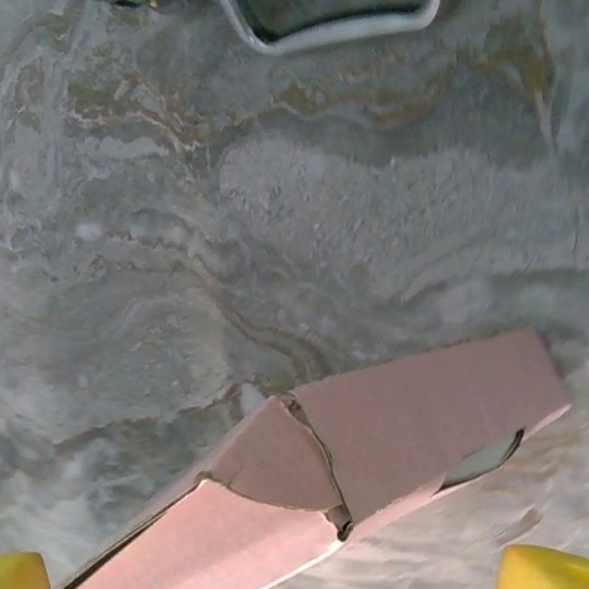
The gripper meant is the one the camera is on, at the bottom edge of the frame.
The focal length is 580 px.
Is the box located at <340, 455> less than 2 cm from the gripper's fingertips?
no
